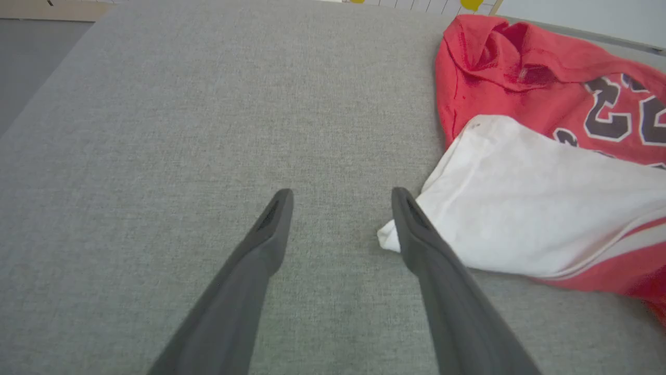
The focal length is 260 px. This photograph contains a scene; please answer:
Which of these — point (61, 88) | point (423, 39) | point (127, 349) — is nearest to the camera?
point (127, 349)

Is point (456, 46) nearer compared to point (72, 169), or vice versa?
point (72, 169)

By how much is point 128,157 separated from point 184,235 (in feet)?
0.23

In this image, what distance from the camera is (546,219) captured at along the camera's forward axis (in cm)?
13.8

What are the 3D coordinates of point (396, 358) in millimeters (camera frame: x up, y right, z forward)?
(-88, 32, 122)

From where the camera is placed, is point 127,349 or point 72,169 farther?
point 72,169

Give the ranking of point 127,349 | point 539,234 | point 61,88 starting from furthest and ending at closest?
point 61,88 → point 539,234 → point 127,349

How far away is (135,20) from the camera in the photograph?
242mm

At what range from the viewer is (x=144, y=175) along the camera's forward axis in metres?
0.15

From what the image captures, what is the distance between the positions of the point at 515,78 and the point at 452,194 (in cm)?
14.1

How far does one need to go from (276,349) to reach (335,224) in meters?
0.07

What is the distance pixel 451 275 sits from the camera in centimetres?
6.7

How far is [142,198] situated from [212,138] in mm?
55

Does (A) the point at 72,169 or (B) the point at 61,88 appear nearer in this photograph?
(A) the point at 72,169

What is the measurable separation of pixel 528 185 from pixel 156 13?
0.35 metres

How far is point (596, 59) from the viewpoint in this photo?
21.3 cm

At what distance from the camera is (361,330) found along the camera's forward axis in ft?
0.41

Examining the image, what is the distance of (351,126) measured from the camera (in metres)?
0.18

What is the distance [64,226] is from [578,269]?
290 millimetres

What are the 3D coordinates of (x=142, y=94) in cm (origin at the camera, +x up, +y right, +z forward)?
(6.3, -14.3, 18.8)

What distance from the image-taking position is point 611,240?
0.13 m

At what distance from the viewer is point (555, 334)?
13.3 centimetres

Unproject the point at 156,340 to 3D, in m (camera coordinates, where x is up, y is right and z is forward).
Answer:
(-0.078, -0.083, 0.116)
